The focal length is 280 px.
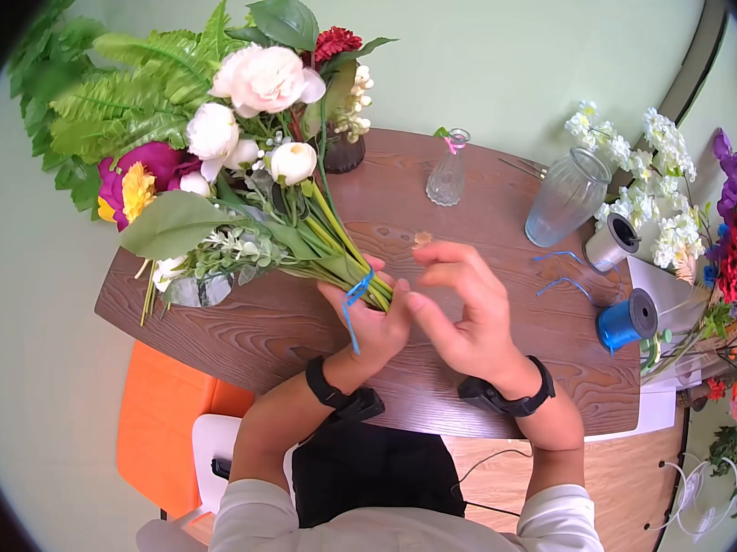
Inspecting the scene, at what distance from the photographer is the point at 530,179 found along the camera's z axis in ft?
1.72

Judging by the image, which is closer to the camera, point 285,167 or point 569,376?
point 285,167

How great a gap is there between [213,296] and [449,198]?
0.41 meters

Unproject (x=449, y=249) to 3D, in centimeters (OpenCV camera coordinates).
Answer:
(6.1, -2.0, 20.9)

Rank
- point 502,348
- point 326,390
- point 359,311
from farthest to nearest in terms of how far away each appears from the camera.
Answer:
point 326,390 → point 359,311 → point 502,348

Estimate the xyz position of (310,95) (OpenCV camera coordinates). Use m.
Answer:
(-0.031, -0.092, 0.122)

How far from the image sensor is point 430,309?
21.2cm

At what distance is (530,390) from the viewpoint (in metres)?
0.23

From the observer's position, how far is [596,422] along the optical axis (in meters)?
0.31

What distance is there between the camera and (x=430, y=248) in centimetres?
21.7

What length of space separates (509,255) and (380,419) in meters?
0.34

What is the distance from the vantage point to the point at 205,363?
1.246ft

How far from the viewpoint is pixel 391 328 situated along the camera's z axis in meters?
0.27

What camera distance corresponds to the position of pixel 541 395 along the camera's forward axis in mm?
225

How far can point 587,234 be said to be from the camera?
46.3 cm

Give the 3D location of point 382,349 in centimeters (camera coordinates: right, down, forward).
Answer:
(1.4, 7.5, 28.2)

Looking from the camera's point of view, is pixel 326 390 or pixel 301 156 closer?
pixel 301 156

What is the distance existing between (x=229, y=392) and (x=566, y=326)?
853mm

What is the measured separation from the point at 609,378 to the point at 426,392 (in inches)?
13.55

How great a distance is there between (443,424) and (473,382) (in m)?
0.11

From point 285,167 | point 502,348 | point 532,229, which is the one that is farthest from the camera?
point 532,229

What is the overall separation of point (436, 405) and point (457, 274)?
0.805ft
